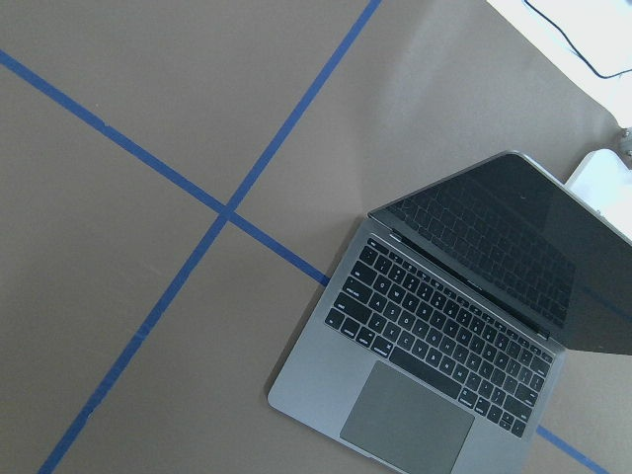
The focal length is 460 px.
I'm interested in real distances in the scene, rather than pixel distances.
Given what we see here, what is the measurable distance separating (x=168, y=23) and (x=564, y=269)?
426mm

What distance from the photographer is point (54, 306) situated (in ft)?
1.309

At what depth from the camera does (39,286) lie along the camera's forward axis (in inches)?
15.60

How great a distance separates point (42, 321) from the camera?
39.6 centimetres

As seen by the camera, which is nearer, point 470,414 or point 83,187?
point 83,187

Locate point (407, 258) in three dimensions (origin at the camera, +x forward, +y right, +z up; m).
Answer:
(0.494, 0.098, -0.021)

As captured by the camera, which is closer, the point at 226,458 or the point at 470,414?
the point at 226,458

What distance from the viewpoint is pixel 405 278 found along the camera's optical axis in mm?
491

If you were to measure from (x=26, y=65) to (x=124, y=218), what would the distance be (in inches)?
6.25

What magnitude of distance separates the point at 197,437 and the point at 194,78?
34.2 cm

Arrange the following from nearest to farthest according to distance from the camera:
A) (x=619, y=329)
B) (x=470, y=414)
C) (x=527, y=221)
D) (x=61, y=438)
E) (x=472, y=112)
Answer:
(x=527, y=221) → (x=61, y=438) → (x=619, y=329) → (x=470, y=414) → (x=472, y=112)

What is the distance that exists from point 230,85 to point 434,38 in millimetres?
247

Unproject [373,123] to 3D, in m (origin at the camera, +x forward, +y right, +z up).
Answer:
(0.500, 0.063, 0.125)

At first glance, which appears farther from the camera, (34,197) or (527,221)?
(34,197)

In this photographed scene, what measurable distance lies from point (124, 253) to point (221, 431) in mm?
189

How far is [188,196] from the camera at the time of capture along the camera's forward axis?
0.438m

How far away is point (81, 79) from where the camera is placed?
41.7cm

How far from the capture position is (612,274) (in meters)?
0.354

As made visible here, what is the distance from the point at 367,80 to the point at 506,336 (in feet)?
1.074

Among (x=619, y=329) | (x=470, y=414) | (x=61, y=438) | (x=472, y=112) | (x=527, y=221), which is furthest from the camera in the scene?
(x=472, y=112)

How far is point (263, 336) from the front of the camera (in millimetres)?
450

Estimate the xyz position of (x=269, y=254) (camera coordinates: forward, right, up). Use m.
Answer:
(0.457, -0.047, -0.015)

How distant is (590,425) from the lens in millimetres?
562
